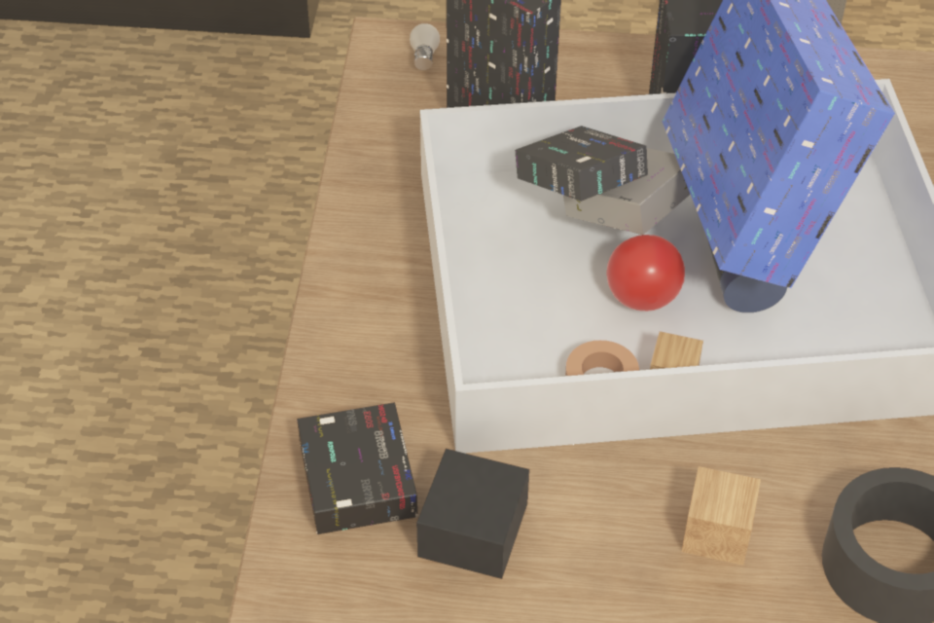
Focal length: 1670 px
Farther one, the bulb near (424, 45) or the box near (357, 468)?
bulb

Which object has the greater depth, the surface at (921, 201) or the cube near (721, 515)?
surface at (921, 201)

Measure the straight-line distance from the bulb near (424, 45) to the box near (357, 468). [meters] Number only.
0.48

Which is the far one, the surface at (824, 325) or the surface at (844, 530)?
surface at (824, 325)

